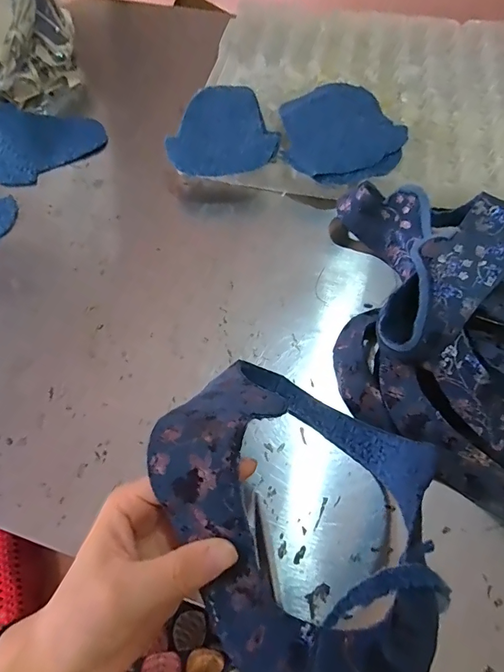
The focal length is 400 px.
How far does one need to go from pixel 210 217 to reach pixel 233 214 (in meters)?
0.03

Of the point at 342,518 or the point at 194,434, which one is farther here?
the point at 342,518

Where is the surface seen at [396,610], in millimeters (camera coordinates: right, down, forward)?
(76, 144, 210)

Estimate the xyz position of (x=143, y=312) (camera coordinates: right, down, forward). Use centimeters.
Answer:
(-11.3, -2.5, 41.7)

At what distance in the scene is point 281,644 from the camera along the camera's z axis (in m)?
0.18

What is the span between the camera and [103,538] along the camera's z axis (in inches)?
8.10

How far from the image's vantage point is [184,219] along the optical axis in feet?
1.59

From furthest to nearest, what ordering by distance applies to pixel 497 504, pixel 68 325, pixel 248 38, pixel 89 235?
pixel 248 38, pixel 89 235, pixel 68 325, pixel 497 504

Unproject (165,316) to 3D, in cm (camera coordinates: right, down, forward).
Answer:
(-9.0, -2.0, 41.5)

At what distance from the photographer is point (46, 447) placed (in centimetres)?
35.3

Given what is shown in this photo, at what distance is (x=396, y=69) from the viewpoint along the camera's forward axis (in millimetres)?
572

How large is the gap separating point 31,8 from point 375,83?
0.48 meters

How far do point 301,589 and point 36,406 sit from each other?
0.28m

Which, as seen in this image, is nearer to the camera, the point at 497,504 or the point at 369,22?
the point at 497,504

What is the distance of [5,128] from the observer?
53.6cm

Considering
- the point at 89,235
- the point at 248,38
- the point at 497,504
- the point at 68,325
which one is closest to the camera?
the point at 497,504

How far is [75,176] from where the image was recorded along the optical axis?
1.683 feet

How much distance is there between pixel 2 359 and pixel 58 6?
0.52 meters

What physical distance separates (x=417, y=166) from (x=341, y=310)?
0.705 feet

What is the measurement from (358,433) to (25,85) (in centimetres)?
63.1

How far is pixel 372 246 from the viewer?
43.5cm

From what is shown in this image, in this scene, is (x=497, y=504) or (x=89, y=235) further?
(x=89, y=235)

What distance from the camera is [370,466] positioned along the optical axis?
1.098 ft
